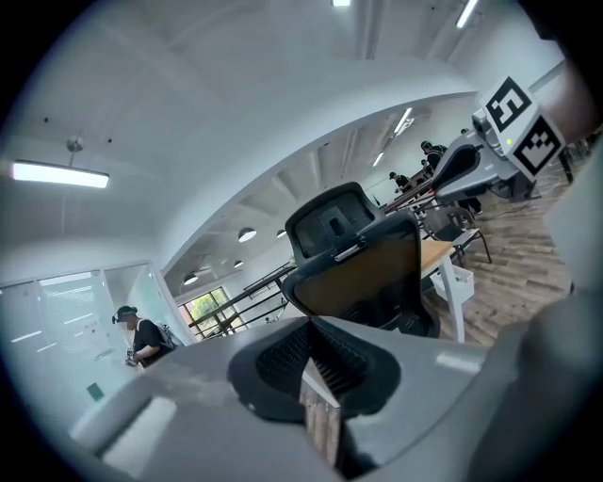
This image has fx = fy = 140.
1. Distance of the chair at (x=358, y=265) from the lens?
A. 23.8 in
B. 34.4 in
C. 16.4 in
C. 16.4 in
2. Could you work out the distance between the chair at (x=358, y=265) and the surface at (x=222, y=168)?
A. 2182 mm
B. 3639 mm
A. 2182 mm
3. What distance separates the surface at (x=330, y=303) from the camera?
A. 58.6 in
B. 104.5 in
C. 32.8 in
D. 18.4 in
D. 18.4 in
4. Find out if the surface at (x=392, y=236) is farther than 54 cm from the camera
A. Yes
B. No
B. No
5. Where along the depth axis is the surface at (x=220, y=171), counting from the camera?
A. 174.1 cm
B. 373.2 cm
A. 174.1 cm
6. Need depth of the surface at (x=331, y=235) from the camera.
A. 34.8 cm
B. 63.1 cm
A. 34.8 cm
